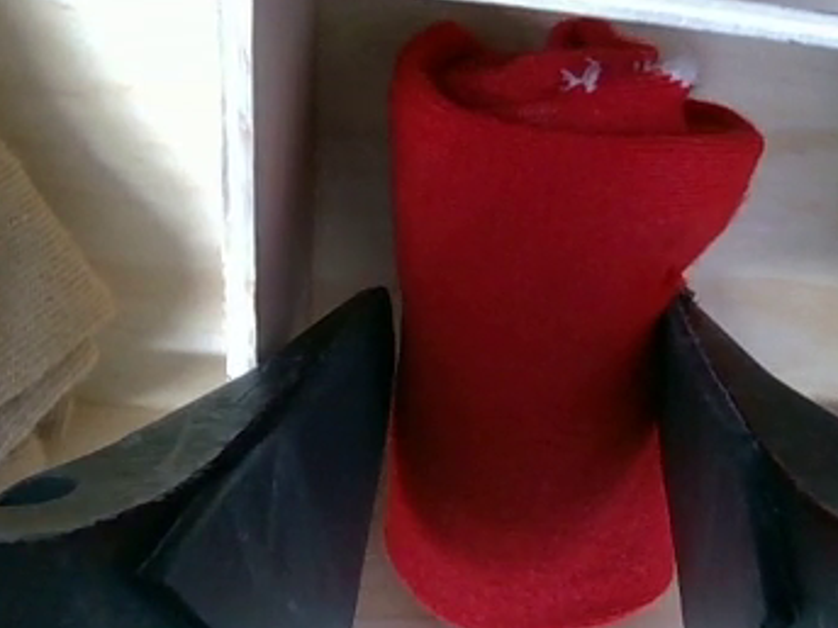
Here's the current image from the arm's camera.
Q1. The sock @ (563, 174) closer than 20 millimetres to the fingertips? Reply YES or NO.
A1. NO.

